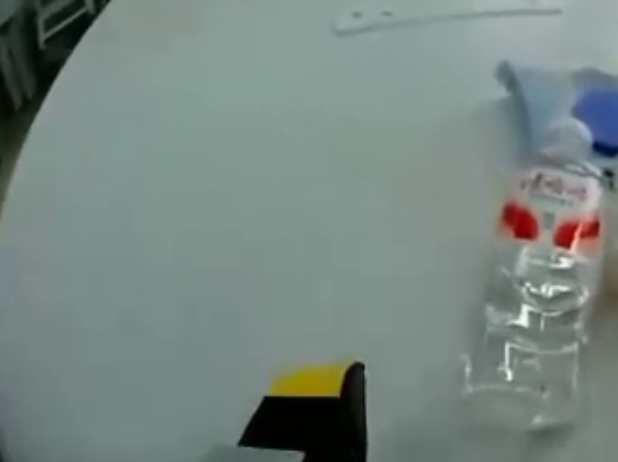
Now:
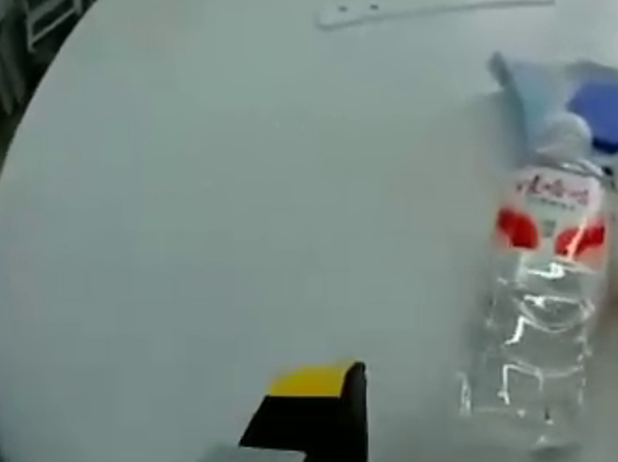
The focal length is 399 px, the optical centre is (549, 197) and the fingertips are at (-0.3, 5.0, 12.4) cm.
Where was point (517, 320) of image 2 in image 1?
[519, 307]
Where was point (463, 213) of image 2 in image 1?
[467, 212]
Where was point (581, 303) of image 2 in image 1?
[577, 289]
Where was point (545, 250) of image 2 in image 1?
[545, 242]
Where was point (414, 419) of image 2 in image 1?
[416, 405]
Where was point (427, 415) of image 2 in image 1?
[430, 399]
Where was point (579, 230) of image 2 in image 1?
[577, 224]
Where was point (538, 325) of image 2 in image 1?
[537, 310]
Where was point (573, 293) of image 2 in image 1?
[570, 281]
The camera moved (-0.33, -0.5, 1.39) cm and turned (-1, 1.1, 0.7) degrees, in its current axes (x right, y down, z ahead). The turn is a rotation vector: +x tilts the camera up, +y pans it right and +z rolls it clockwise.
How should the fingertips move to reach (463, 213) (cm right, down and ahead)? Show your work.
Same point in image 1: (467, 212)
Lens distortion: small
With the camera's turn undone = (467, 212) rotated by (1, -1.1, -0.7) degrees = (459, 206)
Parallax in y = 206 − 213 = -7 px, too small to triangulate
Depth ≈ 22.0 cm
Right of the camera ≈ -4.9 cm
Down from the camera ≈ 0.9 cm
Offset = (right, down, depth) − fingertips = (-4.9, 0.9, 22.0) − (-0.3, 5.0, 12.4) = (-4.6, -4.1, 9.6) cm
If I closed now, would that point be between the fingertips? no
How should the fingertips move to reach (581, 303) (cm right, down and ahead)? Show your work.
Same point in image 1: (577, 289)
Lens distortion: small
With the camera's turn undone = (577, 289) rotated by (1, -1.1, -0.7) degrees = (570, 281)
Parallax in y = 281 − 303 = -22 px
Pixels from centre = 281 − 197 = 84 px
Depth = (focal length × move down − pixels from centre × move ahead) ÷ parallax = (399 × (-0.5) − 84 × 1.39) ÷ (-22) = (-199.5 − 116.76) ÷ (-22) = -316.26 ÷ (-22) = 14.4 cm
Right of the camera = (x − centre x) × depth ÷ focal length = (581 − 549) × 14.4 ÷ 399 = 1.2 cm
Down from the camera = (y − centre y) × depth ÷ focal length = (303 − 197) × 14.4 ÷ 399 = 3.8 cm
Offset = (right, down, depth) − fingertips = (1.2, 3.8, 14.4) − (-0.3, 5.0, 12.4) = (1.5, -1.2, 2.0) cm
If I closed now, would that point be between the fingertips? no
